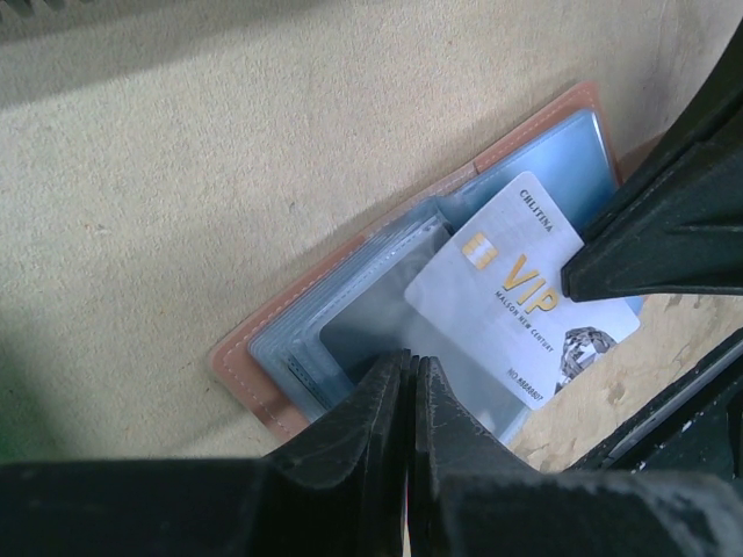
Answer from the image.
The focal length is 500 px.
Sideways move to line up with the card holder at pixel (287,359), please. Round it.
Left by 0.03 meters
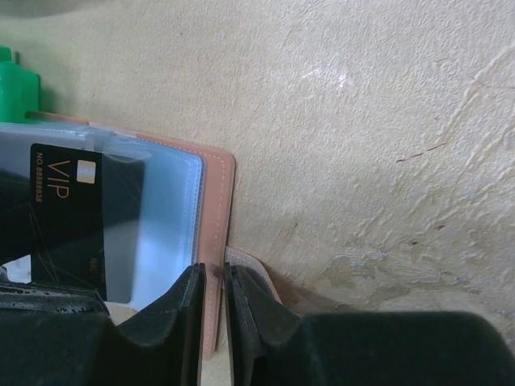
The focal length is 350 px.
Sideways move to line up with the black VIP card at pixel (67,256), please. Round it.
Left by 0.08 meters
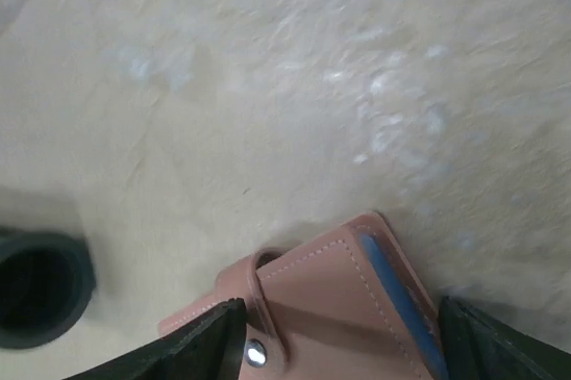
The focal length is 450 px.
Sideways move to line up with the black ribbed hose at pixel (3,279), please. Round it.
Left by 0.16 meters
